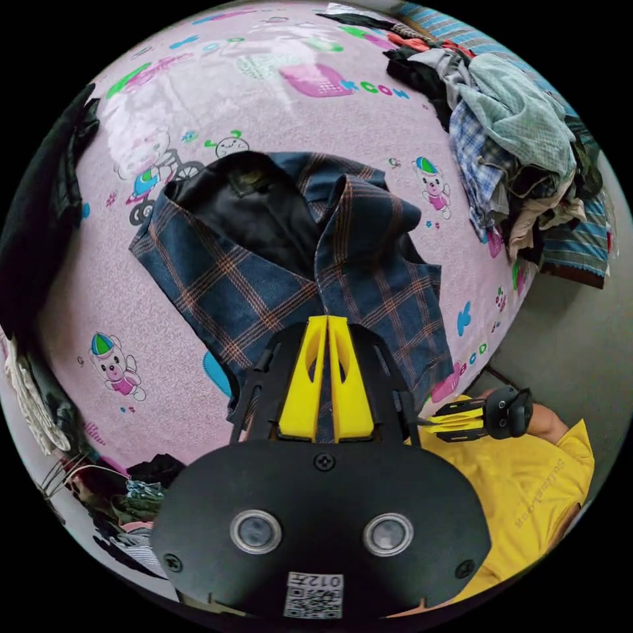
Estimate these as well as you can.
Could you estimate how far pixel (263, 248) is from the camera?
(1) 16.5 inches
(2) 8.7 inches
(3) 4.6 inches
Answer:
2
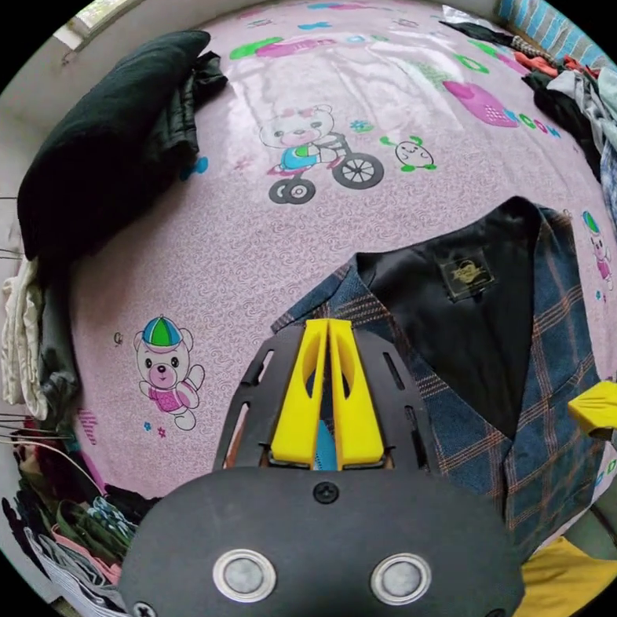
Could you estimate how far pixel (136, 420) is from the camera?
(1) 19.6 inches
(2) 4.4 inches
(3) 9.3 inches
Answer:
3
